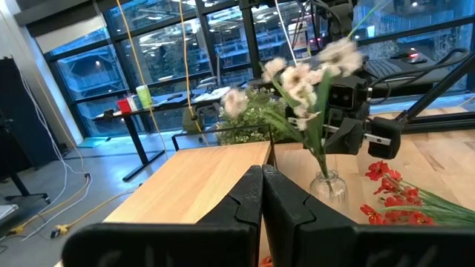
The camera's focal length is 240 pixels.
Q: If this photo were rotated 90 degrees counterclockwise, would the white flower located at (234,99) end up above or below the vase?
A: below
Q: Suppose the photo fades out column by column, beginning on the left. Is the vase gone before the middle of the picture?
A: no
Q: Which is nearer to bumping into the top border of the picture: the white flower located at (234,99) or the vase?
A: the white flower
